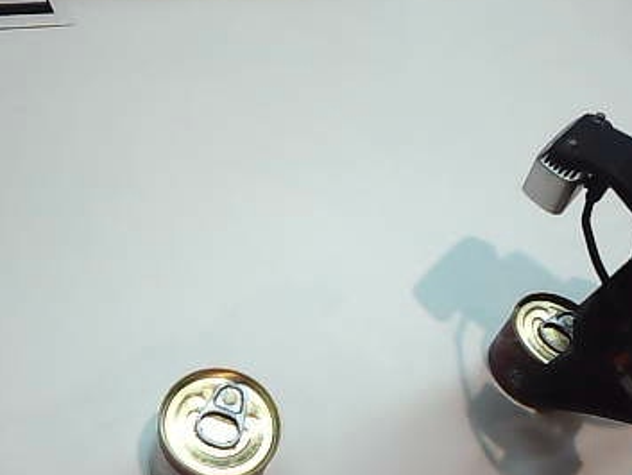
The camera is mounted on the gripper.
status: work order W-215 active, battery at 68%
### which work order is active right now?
the active work order is W-215.

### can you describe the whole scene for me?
two cans with pull tabs stand on a pale, mostly empty surface, one near the bottom and one over on the right. a black mechanical part reaches in from the right edge, right up against one can, with a grey boxy piece and a cable above it. shadows fall on the surface beside it.

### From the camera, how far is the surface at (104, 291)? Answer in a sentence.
The picture puts the surface at (104, 291) at a depth of 17.1 in.

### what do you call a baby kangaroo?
a joey

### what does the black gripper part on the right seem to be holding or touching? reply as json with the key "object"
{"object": "can"}

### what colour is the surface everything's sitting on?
white or very pale grey

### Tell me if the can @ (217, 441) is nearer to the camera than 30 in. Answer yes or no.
Yes.

